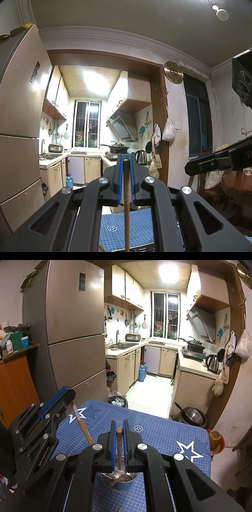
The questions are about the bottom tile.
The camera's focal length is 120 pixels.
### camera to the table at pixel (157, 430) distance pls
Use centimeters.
54.3

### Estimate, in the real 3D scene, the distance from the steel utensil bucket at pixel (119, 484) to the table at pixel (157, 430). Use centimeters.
35.7

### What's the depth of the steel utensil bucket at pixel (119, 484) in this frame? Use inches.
9.2

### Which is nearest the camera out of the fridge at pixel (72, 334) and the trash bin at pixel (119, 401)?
fridge

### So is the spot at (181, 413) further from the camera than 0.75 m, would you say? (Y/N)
Y

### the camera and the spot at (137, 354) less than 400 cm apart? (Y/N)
Y

